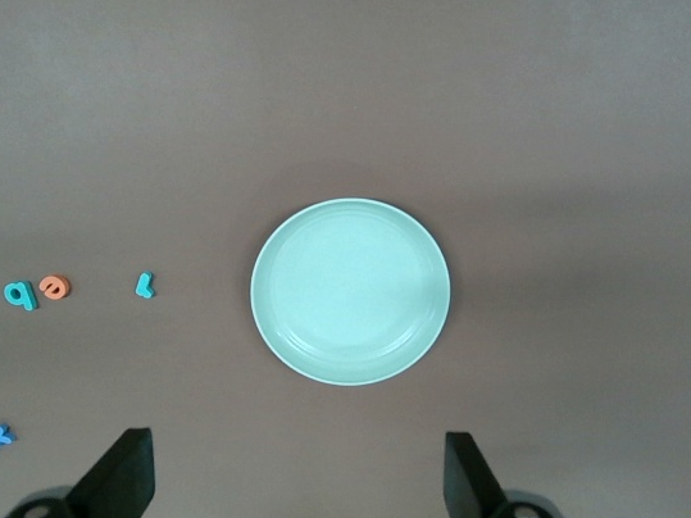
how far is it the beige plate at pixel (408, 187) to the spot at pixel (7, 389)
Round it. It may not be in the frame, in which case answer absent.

absent

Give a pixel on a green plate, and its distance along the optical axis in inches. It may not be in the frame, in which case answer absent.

(349, 291), 20 in

